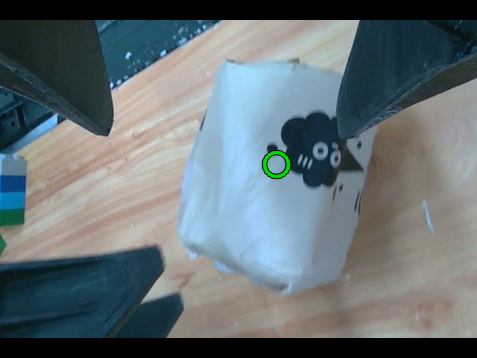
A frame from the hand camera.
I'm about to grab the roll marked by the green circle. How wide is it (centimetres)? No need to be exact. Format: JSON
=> {"answer_cm": 11}
